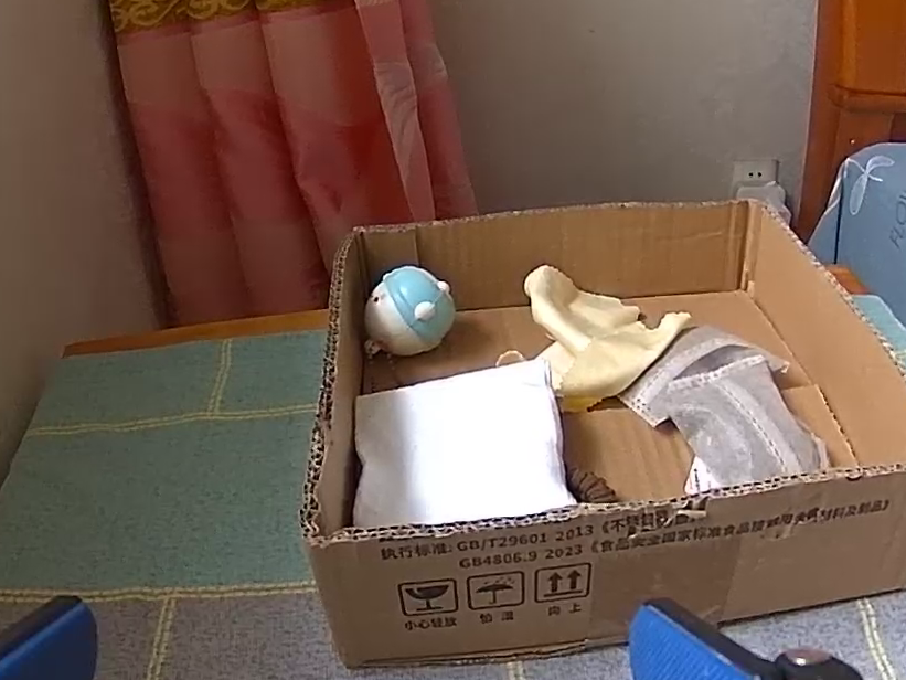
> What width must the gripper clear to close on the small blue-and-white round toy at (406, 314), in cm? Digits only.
5
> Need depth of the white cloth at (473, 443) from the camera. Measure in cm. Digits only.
37
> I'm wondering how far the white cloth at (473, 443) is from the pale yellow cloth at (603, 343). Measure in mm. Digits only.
98
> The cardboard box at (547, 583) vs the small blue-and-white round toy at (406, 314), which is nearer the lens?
cardboard box
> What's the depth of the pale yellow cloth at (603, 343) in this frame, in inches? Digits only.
16
